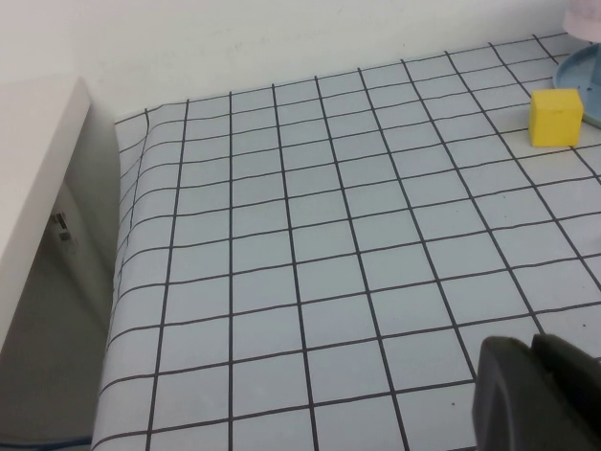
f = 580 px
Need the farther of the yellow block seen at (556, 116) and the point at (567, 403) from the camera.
yellow block seen at (556, 116)
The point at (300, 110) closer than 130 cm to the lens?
yes
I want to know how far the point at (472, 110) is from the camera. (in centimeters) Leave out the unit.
59.9
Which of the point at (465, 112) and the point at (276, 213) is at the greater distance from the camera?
point at (465, 112)
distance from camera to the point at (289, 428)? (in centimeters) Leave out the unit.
35.2
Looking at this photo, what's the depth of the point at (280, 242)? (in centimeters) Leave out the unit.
48.2
